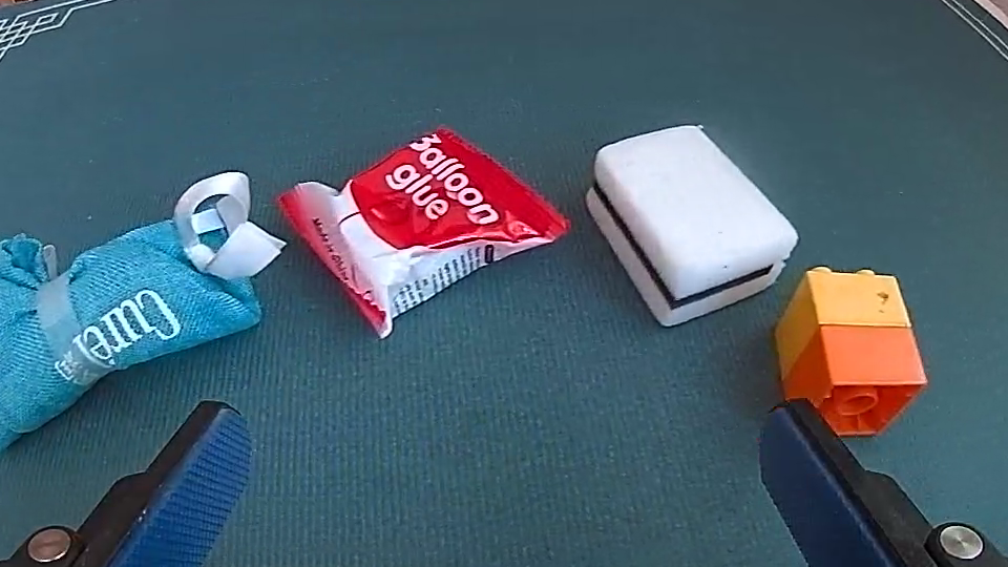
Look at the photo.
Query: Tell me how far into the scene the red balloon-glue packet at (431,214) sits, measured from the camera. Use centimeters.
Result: The camera is 19.5 centimeters from the red balloon-glue packet at (431,214).
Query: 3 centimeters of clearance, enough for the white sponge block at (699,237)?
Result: no
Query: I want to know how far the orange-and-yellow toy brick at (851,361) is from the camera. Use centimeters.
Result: The orange-and-yellow toy brick at (851,361) sits about 15.2 centimeters away.
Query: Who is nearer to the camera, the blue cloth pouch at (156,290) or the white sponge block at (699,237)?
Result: I'd say the blue cloth pouch.
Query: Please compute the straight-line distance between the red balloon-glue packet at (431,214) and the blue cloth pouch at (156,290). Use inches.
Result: Close to 3.3 inches.
